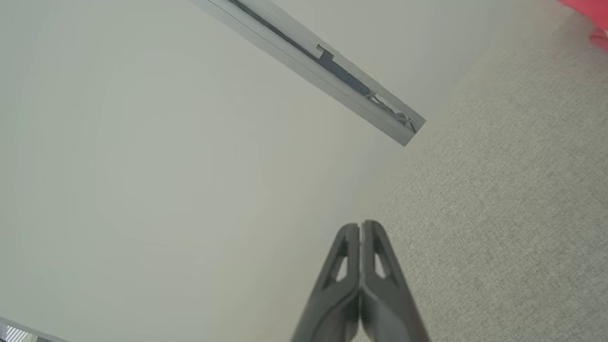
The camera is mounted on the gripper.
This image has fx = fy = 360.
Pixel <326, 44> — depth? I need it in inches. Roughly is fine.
26 inches
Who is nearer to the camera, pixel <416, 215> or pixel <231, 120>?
Pixel <416, 215>
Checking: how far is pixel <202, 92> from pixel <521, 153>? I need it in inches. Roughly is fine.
24 inches
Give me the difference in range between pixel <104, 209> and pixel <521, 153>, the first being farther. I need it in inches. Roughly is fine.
24 inches
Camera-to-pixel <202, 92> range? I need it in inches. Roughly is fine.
29 inches
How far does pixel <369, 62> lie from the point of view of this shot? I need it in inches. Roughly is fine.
27 inches
